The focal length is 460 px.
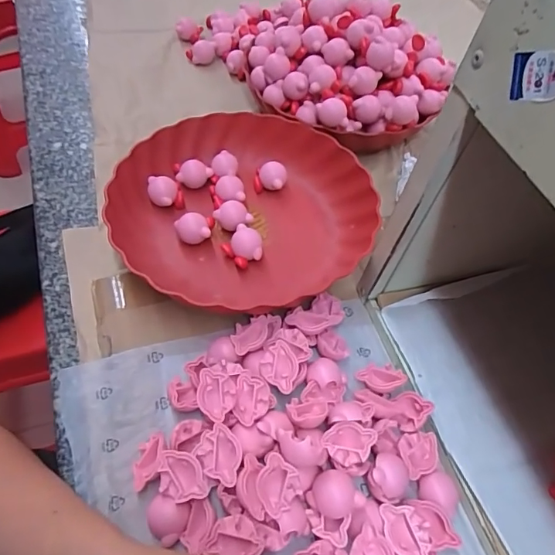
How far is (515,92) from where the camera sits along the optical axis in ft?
0.696

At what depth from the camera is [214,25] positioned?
0.658 metres

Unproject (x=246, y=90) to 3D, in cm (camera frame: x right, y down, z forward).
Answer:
(-4.1, -24.5, 59.1)

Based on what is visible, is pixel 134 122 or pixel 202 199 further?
pixel 134 122

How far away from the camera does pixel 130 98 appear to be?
566 mm

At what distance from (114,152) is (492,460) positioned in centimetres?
45.6

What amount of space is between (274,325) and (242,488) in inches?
4.90

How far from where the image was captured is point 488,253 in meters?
0.407

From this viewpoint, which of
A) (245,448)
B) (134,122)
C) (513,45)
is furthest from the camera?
(134,122)

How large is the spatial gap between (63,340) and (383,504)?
0.274 metres

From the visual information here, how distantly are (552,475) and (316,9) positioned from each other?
527 mm

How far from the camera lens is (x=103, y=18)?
651mm

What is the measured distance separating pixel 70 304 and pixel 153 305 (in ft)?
0.237

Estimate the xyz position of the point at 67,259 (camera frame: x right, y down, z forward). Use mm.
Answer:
(-195, -17, 418)

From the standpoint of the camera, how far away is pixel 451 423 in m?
0.352

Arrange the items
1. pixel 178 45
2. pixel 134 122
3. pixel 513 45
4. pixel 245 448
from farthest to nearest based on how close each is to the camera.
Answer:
pixel 178 45 → pixel 134 122 → pixel 245 448 → pixel 513 45

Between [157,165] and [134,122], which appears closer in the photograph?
[157,165]

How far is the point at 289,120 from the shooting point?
1.617ft

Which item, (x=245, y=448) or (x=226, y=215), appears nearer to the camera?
(x=245, y=448)

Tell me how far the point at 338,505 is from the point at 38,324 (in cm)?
51.3

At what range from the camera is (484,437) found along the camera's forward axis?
35.0cm

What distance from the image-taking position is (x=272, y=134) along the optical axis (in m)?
0.498

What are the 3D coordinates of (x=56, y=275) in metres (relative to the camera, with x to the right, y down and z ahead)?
(-0.200, -0.002, 0.408)
